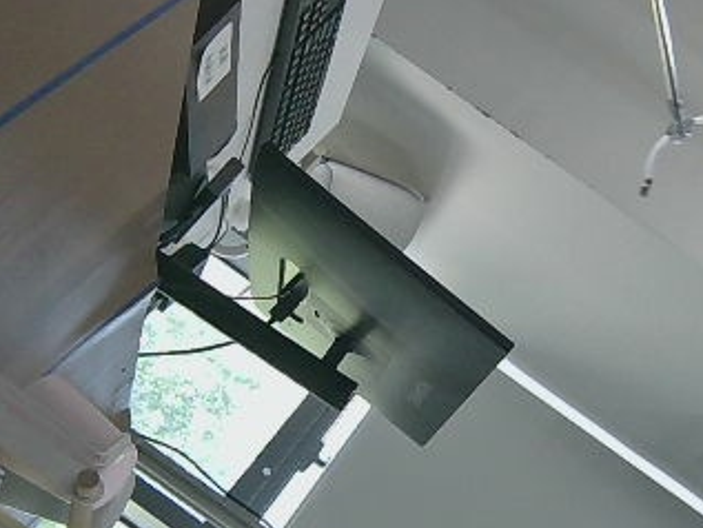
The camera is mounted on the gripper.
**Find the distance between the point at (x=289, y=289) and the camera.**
I'd estimate 125.1 cm.

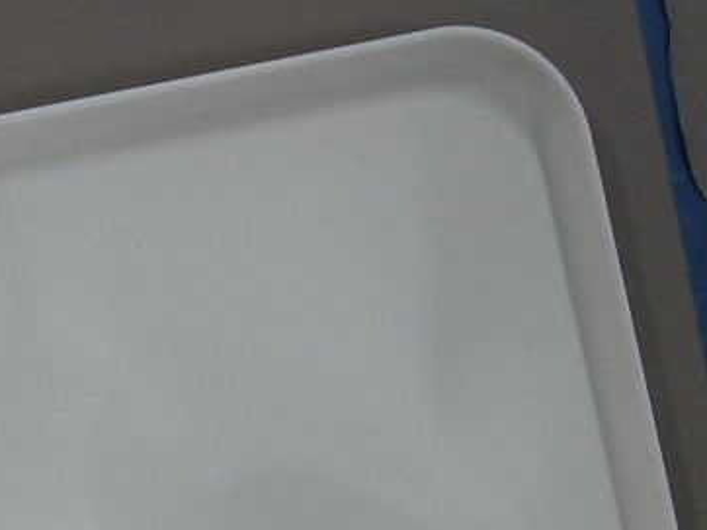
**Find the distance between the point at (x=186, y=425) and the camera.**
I'd estimate 23.7 cm.

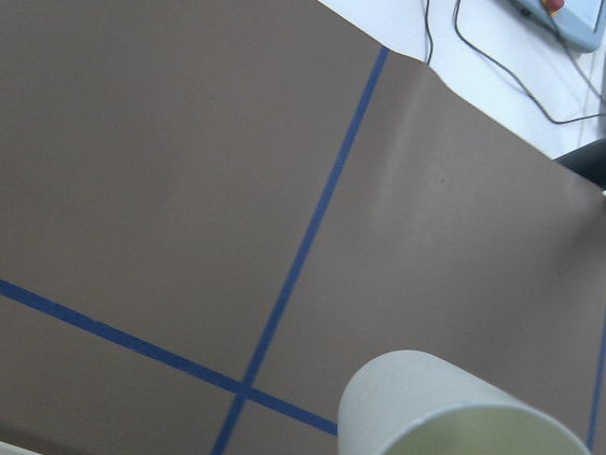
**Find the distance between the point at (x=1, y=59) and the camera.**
I'd estimate 41.3 cm.

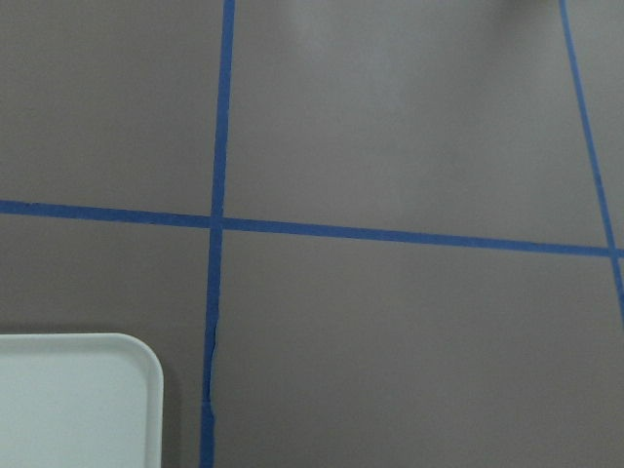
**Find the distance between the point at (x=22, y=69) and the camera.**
I'd estimate 35.2 cm.

